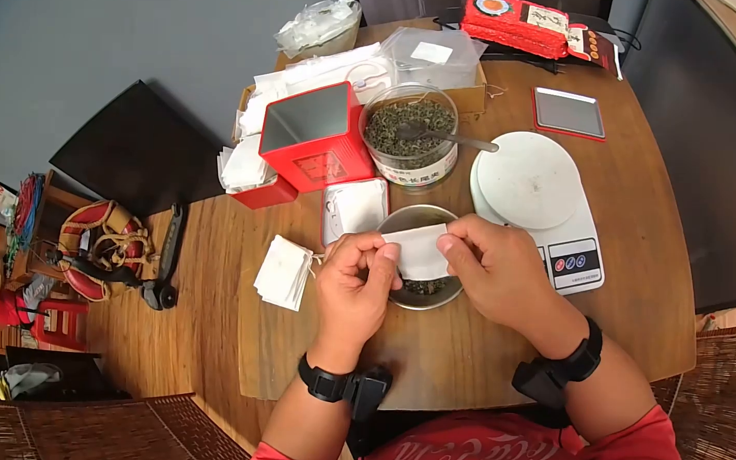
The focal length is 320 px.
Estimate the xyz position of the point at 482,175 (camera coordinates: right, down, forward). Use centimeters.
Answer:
(14.1, -7.0, 37.4)

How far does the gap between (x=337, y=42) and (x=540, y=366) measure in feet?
1.807

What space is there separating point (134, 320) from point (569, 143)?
2.030 m

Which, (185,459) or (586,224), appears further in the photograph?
(185,459)

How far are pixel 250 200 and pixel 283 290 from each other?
0.171 m

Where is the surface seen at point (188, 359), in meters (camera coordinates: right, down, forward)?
(-0.869, 0.585, 1.245)

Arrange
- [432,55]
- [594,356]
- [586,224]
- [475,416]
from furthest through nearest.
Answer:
[475,416] → [432,55] → [586,224] → [594,356]

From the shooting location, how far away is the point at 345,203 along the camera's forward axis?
44.2 cm

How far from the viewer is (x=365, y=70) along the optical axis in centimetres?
42.4

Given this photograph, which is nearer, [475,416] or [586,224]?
[586,224]

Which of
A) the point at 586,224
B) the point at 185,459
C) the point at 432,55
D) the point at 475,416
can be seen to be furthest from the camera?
the point at 185,459

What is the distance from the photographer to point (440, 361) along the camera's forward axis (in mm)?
352

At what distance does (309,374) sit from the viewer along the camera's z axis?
12.29 inches

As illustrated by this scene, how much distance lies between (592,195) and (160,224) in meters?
1.956

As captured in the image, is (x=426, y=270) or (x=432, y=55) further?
(x=432, y=55)

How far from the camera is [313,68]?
1.511ft

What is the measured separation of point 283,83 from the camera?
0.472 meters

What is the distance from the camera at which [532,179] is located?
355 millimetres

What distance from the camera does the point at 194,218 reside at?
1.482 metres

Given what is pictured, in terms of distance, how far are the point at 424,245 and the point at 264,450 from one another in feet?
1.005

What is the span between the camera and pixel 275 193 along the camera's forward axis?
18.55 inches

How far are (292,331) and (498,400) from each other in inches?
11.17

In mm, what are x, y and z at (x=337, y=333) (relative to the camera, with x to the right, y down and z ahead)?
(-31, 99, 297)
